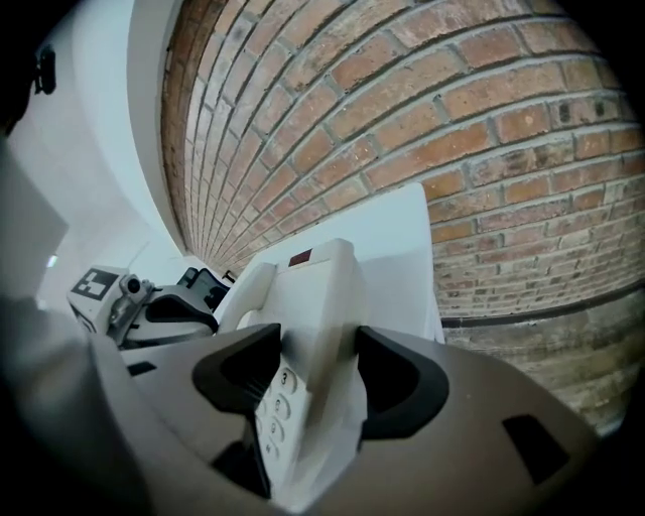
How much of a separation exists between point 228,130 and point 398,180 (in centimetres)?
42.7

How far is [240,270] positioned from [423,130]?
5.017ft

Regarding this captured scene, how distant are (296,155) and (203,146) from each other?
36.1 cm

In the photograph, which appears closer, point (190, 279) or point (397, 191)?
point (397, 191)

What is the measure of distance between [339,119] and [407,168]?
0.148m

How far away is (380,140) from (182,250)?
2755 millimetres

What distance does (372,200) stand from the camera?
31.1cm

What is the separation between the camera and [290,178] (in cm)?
35.2

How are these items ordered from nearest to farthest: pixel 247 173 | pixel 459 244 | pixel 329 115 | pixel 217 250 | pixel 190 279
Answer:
1. pixel 329 115
2. pixel 459 244
3. pixel 247 173
4. pixel 217 250
5. pixel 190 279

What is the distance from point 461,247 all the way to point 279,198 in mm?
495

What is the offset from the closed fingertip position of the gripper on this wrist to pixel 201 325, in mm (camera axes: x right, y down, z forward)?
(-116, 19, 16)

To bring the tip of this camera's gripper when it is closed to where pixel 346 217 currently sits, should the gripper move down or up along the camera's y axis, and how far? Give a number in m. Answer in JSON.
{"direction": "up", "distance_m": 0.139}

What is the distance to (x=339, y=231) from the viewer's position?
1.107 feet

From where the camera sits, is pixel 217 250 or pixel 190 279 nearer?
pixel 217 250

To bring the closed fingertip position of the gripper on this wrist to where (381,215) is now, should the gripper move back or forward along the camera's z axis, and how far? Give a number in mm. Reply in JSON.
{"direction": "forward", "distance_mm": 155}

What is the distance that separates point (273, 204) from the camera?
1.477ft

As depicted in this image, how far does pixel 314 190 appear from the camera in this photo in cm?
35.4

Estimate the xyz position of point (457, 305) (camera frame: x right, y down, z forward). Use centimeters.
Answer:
(53.3, 20.6, 46.8)

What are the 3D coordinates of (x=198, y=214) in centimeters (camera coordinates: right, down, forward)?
(-77.1, -24.7, 78.0)

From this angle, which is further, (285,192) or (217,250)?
(217,250)

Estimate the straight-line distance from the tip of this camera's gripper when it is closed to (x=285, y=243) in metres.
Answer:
0.466

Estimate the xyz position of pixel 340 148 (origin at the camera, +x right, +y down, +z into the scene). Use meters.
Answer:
(0.034, -0.199, 0.254)

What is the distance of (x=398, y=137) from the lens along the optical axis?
0.198m

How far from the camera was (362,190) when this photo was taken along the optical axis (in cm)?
30.6

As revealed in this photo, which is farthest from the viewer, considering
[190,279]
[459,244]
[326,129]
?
[190,279]

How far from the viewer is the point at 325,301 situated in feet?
0.283

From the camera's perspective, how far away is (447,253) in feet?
1.053
